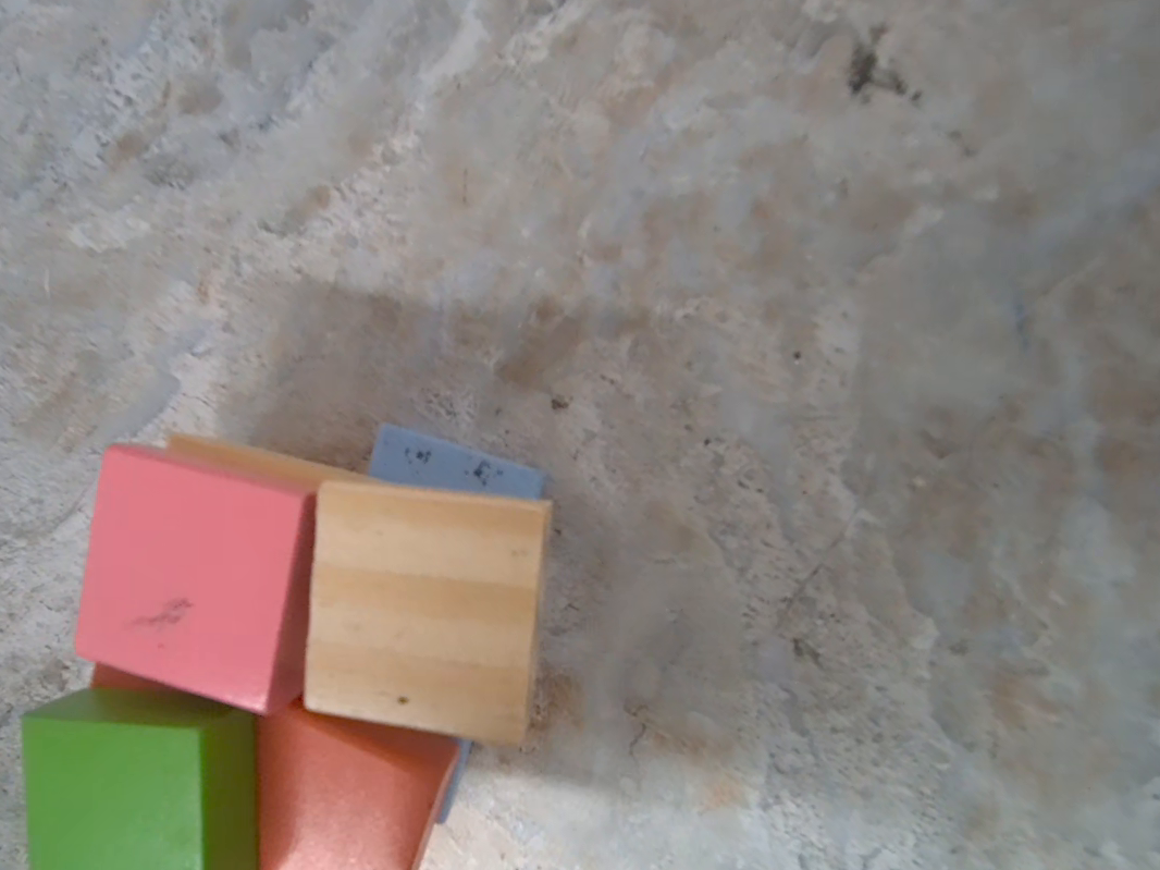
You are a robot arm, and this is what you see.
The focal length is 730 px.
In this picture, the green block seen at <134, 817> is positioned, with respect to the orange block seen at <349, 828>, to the left.
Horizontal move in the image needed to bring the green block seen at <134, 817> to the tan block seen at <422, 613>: right.
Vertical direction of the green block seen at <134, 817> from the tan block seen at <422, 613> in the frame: down
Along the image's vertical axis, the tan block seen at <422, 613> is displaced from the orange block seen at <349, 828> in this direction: up.
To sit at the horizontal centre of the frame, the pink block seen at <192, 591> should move right.
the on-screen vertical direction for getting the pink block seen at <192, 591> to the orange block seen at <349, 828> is down
